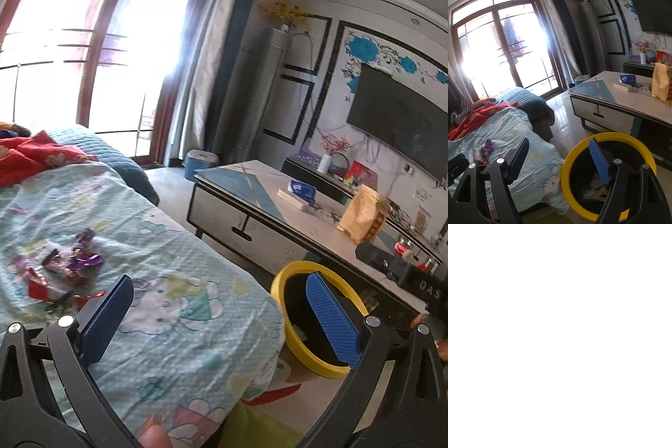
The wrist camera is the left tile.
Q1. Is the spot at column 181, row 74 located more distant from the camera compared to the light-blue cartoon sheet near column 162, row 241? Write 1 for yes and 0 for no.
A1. 1

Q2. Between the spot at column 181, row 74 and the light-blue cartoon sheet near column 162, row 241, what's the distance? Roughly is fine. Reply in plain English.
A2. Between the spot at column 181, row 74 and the light-blue cartoon sheet near column 162, row 241, the distance is 1.9 m.

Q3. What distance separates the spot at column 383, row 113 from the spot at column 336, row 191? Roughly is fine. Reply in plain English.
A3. In the real scene, the spot at column 383, row 113 and the spot at column 336, row 191 are separated by 1.0 m, point to point.

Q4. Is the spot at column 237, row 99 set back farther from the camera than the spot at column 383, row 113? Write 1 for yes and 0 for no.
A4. 1

